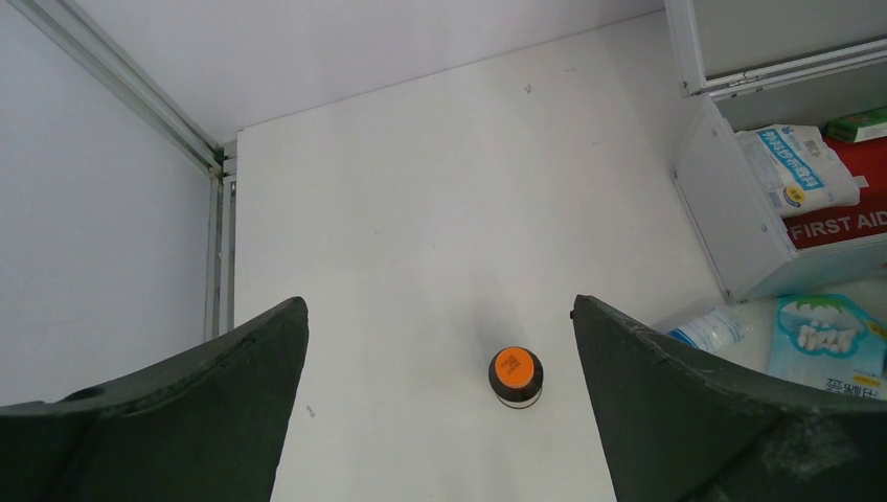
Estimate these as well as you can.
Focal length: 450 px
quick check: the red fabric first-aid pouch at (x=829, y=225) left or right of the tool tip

Right.

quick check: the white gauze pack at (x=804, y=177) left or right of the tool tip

Right.

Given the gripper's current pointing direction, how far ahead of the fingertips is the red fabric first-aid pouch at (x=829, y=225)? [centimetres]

Approximately 18.8 centimetres.

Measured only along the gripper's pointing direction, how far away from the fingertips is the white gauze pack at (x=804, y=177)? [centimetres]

Approximately 22.1 centimetres.

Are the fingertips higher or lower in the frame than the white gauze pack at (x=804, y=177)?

Lower.

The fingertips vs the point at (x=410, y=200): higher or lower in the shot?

Lower.

